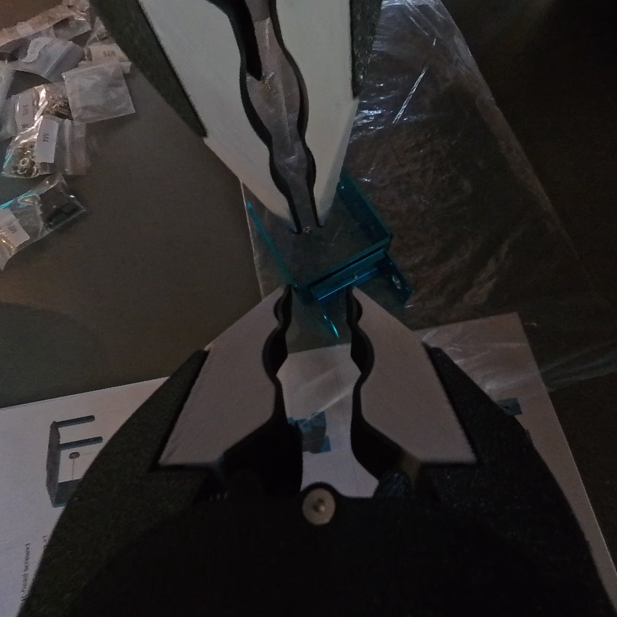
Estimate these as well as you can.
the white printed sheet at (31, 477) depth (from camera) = 0.153m.
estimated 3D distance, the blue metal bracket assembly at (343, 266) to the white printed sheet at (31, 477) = 0.188m.
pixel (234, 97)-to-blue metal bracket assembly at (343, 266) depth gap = 0.025m.
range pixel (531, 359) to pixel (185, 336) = 0.184m.
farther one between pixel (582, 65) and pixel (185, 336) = Pixel (582, 65).
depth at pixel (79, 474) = 0.151m.
